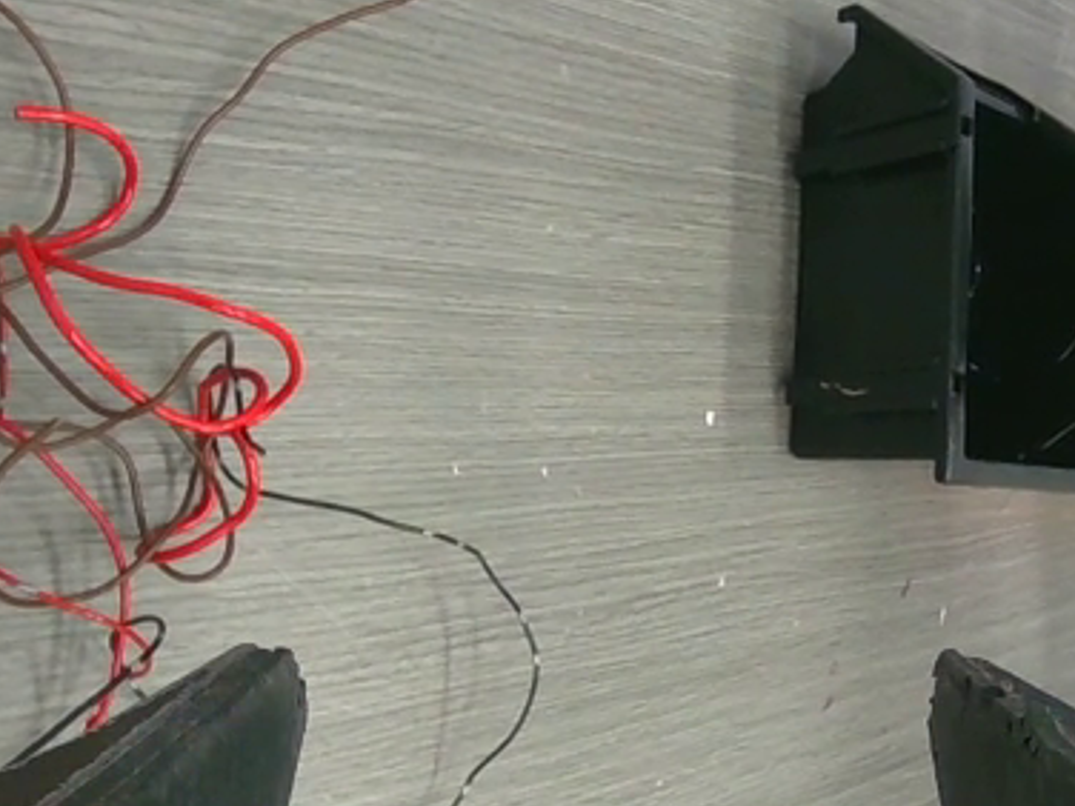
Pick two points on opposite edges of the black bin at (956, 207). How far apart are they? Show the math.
Physical size ≈ 14.0 cm
Edge pixels: (937, 475), (965, 70)
Size in the image = √((965 - 937)² + (475 - 70)²) = 406 px
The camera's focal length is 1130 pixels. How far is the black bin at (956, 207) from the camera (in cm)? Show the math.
Distance = focal length · physical size / size in the image = 1130 · 14.0 / 406 = 39.0 cm
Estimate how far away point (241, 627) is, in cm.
29.7
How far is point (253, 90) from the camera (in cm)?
29.1
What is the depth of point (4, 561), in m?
0.257
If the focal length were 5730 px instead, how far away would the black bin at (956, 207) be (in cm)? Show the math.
Distance = focal length · physical size / size in the image = 5730 · 14.0 / 406 = 197.6 cm
